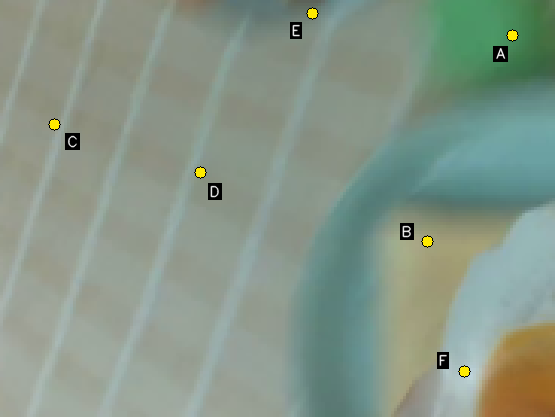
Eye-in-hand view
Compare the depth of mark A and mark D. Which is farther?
Mark D.
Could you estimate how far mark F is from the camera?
15 cm.
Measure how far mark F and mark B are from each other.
16 cm.
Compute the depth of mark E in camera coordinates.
40 cm.
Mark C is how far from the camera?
52 cm.
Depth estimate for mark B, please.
30 cm.
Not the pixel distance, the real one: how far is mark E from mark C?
19 cm.
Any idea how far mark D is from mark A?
20 cm.
